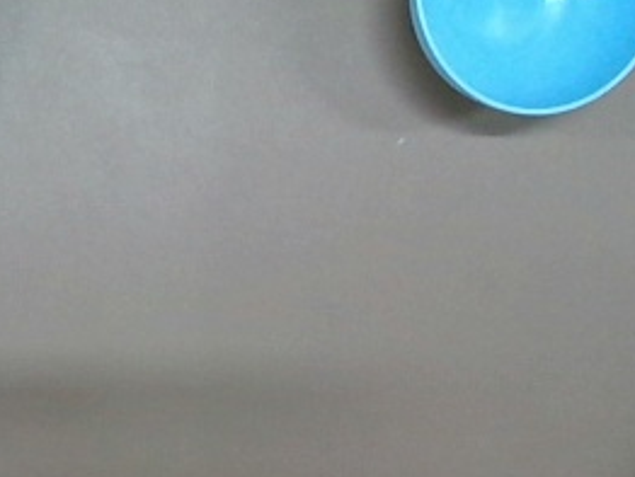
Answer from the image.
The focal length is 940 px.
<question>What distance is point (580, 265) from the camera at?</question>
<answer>58.4 cm.</answer>
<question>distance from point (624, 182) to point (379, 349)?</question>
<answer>17.0 cm.</answer>
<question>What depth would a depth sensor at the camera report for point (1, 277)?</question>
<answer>50.3 cm.</answer>
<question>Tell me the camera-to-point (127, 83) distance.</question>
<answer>51.5 cm.</answer>
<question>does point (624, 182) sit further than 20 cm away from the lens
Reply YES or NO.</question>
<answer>YES.</answer>
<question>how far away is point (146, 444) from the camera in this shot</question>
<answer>52.7 cm.</answer>
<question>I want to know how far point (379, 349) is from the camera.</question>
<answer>55.8 cm.</answer>
